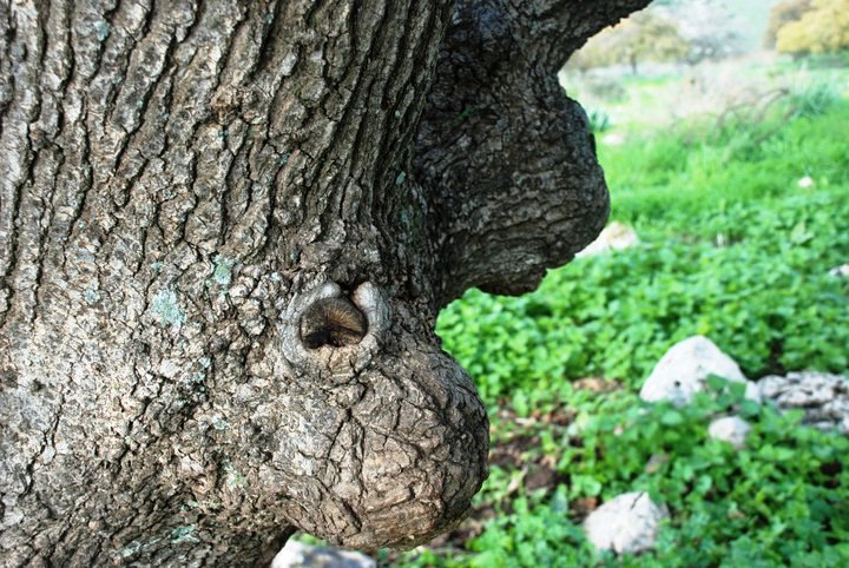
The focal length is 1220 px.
The depth of the white limestone rock at <691, 372> is 3.8 metres.
Seen from the camera, the point at <560, 189> lies at a depth of 2.6 metres.
In camera coordinates, the point at <370, 8> has a depth of 2.1 metres.
The point at <518, 119> has a depth from the camera of 2.6 metres.
In camera coordinates, the point at <811, 394> has a depth of 3.8 metres.
